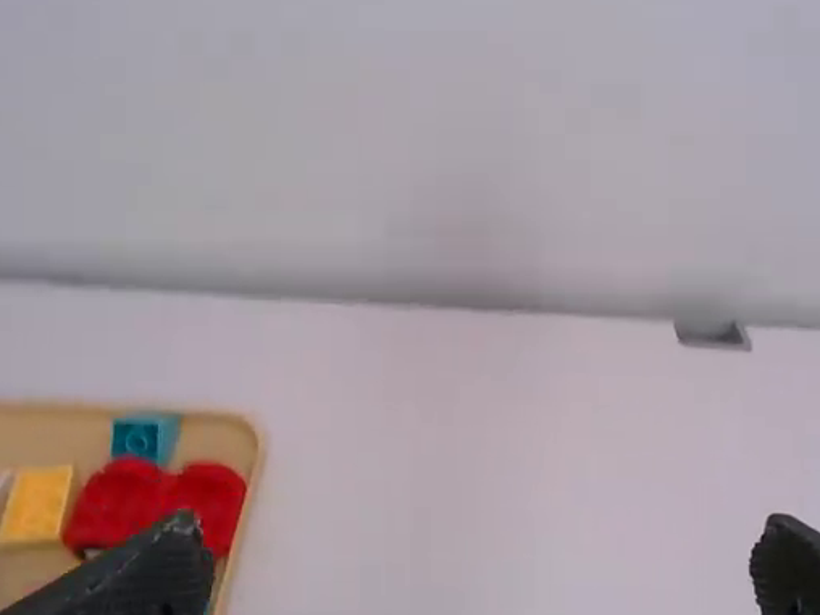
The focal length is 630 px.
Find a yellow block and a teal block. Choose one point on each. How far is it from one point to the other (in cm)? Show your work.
Yellow block: at (36, 506), depth ≈ 37.6 cm
Teal block: at (142, 438), depth ≈ 41.0 cm
Difference in the image plane ≈ 5.8 cm
Depth difference = 41.0 − 37.6 = 3.4 cm
Distance = √(difference in the image plane² + depth difference²) = √(5.8² + 3.4²) = 6.7 cm
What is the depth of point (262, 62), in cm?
43.5
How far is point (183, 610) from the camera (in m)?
0.087
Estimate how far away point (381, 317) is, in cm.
53.5
